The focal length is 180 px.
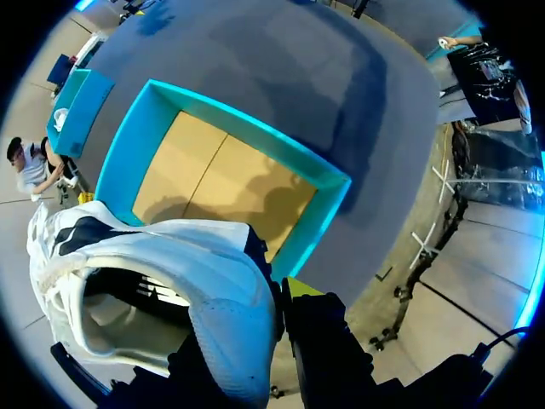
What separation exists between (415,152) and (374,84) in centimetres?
20.6

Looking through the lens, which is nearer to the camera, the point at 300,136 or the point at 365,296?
the point at 300,136

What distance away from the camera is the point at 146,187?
1.148ft

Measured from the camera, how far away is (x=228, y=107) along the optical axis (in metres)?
0.21

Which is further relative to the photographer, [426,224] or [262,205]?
[426,224]

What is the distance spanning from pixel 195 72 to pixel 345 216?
1.652 ft

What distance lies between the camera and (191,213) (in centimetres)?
35.3

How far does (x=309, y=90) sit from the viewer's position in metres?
0.33

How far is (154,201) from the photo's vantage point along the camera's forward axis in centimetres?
35.2

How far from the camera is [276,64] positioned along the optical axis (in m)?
0.33

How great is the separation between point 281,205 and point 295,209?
2.7 cm

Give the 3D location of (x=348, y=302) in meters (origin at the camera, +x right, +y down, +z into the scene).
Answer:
(0.190, 0.229, 0.369)

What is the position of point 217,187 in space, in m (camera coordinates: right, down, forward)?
(-0.107, -0.041, 0.348)

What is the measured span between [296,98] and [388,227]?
359 millimetres

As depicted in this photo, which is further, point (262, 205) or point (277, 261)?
point (262, 205)

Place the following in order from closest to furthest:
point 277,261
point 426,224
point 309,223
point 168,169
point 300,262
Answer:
1. point 300,262
2. point 309,223
3. point 277,261
4. point 168,169
5. point 426,224

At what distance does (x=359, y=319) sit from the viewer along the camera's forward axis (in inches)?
46.16

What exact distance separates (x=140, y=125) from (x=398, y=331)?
2.15 m

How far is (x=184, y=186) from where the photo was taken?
0.35 meters

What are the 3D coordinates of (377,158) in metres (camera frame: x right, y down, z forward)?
(0.239, -0.111, 0.343)

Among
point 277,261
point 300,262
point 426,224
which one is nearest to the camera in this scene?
point 300,262

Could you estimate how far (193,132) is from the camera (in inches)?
13.34

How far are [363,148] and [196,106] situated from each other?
0.34 metres
